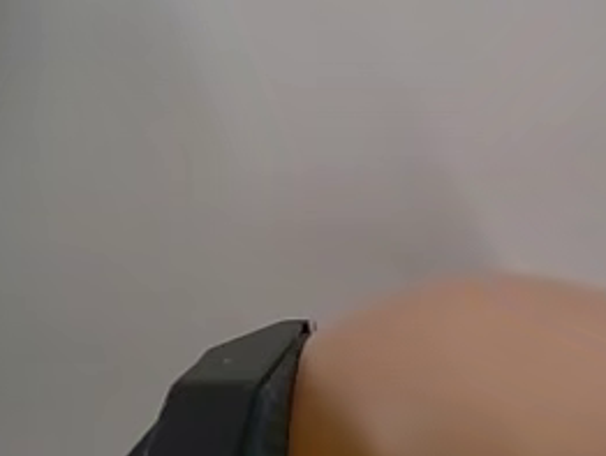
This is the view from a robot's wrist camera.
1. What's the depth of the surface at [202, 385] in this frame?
That's 7.5 centimetres.
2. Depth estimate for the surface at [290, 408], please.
I'd estimate 8.4 centimetres.
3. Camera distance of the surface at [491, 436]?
The surface at [491, 436] sits about 7.5 centimetres away.
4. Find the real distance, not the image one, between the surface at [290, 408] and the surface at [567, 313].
Best guess: 2.7 centimetres.
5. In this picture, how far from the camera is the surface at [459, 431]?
7.6 centimetres.
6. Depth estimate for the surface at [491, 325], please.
Its depth is about 8.2 centimetres.
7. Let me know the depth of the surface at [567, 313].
The surface at [567, 313] sits about 8.4 centimetres away.
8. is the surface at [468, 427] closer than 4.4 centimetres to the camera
Nope.
